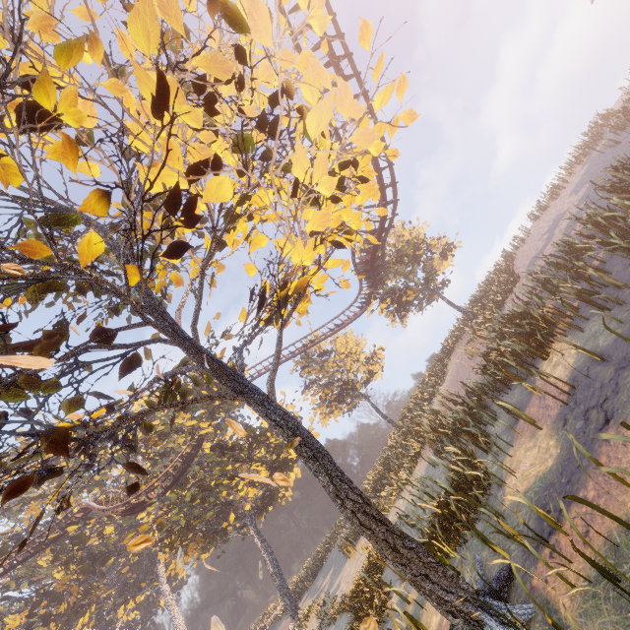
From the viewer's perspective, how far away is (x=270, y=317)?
773 cm

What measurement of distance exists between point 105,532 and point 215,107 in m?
40.6

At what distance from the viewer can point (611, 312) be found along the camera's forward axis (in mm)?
7566

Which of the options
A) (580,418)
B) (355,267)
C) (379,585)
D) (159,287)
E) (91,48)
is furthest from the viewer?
(355,267)

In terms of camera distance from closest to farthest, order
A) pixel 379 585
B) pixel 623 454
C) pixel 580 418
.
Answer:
1. pixel 623 454
2. pixel 580 418
3. pixel 379 585

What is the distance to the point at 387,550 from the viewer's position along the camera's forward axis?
4820 mm

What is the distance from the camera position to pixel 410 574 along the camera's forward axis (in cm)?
476

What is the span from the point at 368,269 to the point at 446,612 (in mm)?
19331

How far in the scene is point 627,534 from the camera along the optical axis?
3863 millimetres

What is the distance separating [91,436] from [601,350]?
9.87m

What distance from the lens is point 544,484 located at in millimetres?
5988

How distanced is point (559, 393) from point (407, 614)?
585cm

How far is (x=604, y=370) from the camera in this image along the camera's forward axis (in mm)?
6398

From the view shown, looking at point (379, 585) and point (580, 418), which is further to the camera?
point (379, 585)

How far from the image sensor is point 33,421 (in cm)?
379

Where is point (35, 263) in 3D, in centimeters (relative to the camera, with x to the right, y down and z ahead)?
(-381, -71, 430)

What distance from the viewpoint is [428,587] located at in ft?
15.4

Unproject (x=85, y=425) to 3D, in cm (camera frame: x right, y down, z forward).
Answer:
(-495, 239, 679)

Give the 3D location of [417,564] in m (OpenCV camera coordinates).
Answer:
(1.56, 3.78, 4.77)

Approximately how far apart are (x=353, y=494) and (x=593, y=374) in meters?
5.82

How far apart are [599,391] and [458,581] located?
4.44 metres

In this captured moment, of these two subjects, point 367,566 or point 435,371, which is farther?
point 435,371

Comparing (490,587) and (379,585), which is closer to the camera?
(490,587)
